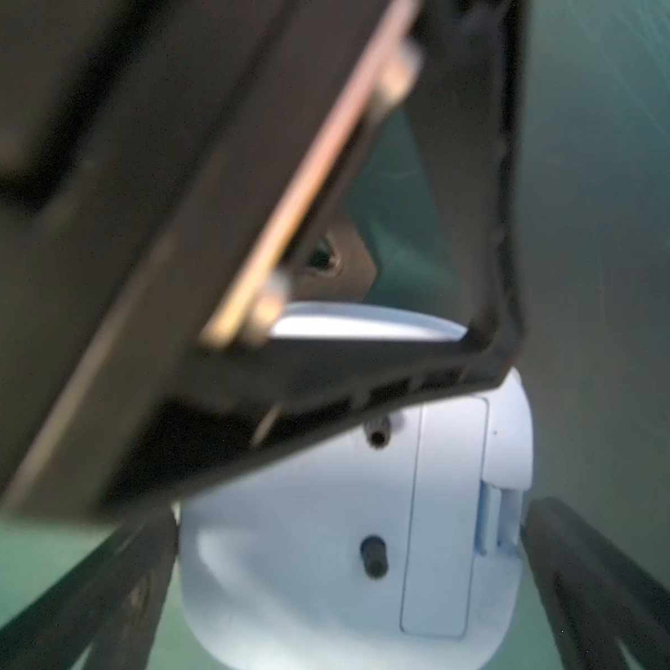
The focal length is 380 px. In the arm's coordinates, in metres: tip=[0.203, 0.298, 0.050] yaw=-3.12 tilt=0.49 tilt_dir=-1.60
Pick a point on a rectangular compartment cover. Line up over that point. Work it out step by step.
Rectangular compartment cover: pixel (444, 522)
Going straight down, the gripper lands at: (365, 532)
Offset right in the image ≈ 0.020 m
Offset up in the image ≈ 0.002 m
Image right, in the arm's axes = (cos(yaw), sin(yaw)) = (cos(-3.12), sin(-3.12)) = (-1.000, -0.022)
Image up, in the arm's axes = (-sin(yaw), cos(yaw)) = (0.022, -1.000)
Move = offset right × image right + offset up × image up = 0.020 × (-1.000, -0.022) + 0.002 × (0.022, -1.000) = (-0.020, -0.002) m
Target = tip + move = (0.203, 0.298) + (-0.020, -0.002) = (0.183, 0.296) m
Length of the move = √((-0.020)² + (-0.002)²) = 0.02010 m
Already lined up (within 0.02 m)? 0.02010 ≥ 0.02, so no
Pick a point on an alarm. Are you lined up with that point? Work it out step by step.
Alarm: pixel (330, 551)
Going straight down, the gripper lands at: (365, 532)
Offset right in the image ≈ -0.008 m
Offset up in the image ≈ -0.005 m
Image right, in the arm's axes = (cos(yaw), sin(yaw)) = (cos(-3.12), sin(-3.12)) = (-1.000, -0.022)
Image up, in the arm's axes = (-sin(yaw), cos(yaw)) = (0.022, -1.000)
Move = offset right × image right + offset up × image up = -0.008 × (-1.000, -0.022) + (-0.005) × (0.022, -1.000) = (0.008, 0.005) m
Target = tip + move = (0.203, 0.298) + (0.008, 0.005) = (0.211, 0.303) m
Length of the move = √(0.008² + 0.005²) = 0.009 m
Lined up (within 0.02 m)? 0.009 < 0.02, so yes
